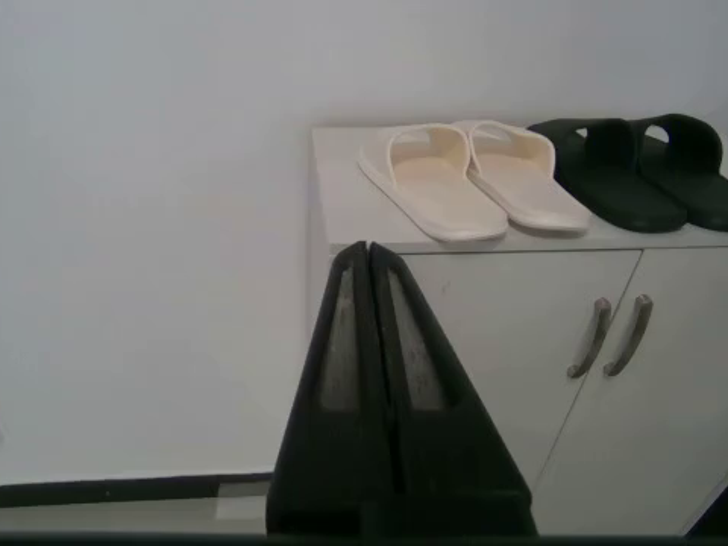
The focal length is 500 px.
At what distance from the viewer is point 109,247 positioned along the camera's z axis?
0.55 m

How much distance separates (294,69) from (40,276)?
38.6 cm

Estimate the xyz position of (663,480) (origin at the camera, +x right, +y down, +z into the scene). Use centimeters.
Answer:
(33.2, 23.2, 56.3)

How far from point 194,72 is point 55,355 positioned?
41.8 cm

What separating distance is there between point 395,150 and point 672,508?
0.56 m

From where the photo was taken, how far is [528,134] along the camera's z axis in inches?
16.39

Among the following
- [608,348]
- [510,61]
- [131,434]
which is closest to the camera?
[608,348]

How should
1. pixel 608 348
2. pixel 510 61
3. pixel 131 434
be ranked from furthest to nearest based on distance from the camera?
pixel 131 434
pixel 510 61
pixel 608 348

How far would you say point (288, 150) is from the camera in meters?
0.53

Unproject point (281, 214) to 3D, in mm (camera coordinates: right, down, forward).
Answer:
(-99, -68, 568)

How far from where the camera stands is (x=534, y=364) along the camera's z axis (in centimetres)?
41.9

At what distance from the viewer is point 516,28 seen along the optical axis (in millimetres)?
520

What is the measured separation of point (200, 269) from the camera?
587 millimetres

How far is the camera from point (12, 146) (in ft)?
1.56

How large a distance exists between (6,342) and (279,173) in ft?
1.38

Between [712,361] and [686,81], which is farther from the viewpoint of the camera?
[686,81]

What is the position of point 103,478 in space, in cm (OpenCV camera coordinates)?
(-42.8, 33.7, 75.8)

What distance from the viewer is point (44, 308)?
57.6 centimetres

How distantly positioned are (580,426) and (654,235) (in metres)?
0.20

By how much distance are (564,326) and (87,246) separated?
509mm

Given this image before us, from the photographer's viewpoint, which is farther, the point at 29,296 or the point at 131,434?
the point at 131,434

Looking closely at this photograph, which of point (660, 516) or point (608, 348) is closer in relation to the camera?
point (608, 348)

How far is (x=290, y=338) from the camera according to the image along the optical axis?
662 millimetres
